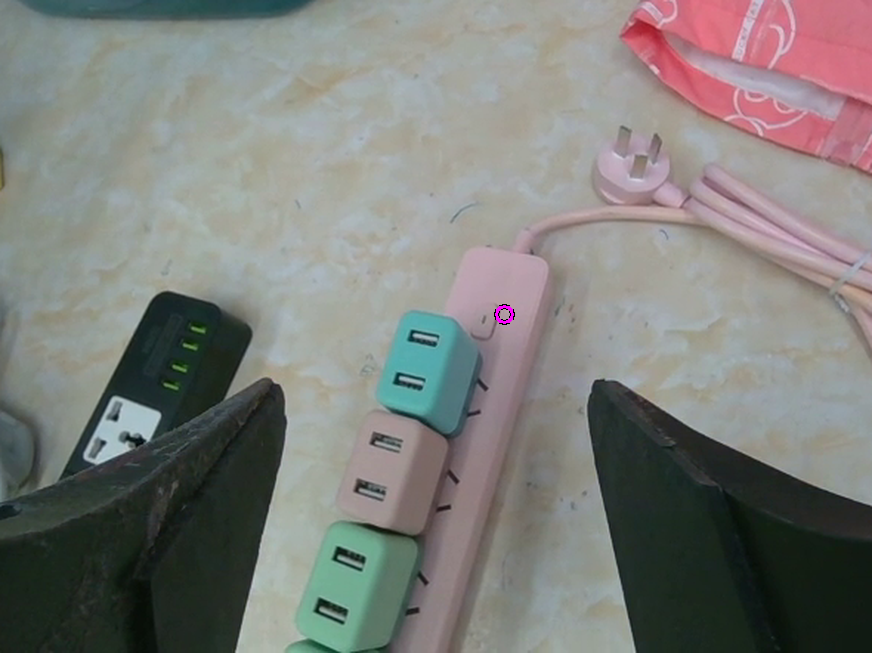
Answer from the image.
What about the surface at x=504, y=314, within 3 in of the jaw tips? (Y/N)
N

